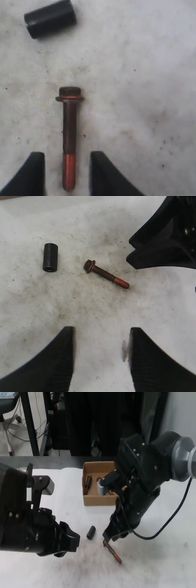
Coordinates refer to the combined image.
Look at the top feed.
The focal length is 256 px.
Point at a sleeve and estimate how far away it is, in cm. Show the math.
Pixel: (50, 17)
Edges: (26, 28), (73, 10)
Apparent size = sqrt((73 - 26)^2 + (28 - 10)^2) = 50 px
Real size ≈ 3.4 cm
Distance = focal length * real size / apparent size = 256 * 3.4 / 50 = 17.4 cm
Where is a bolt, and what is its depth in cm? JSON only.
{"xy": [68, 126], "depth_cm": 17.9}
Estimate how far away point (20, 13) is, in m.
0.189
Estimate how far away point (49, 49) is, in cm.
18.8
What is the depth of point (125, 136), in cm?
18.5
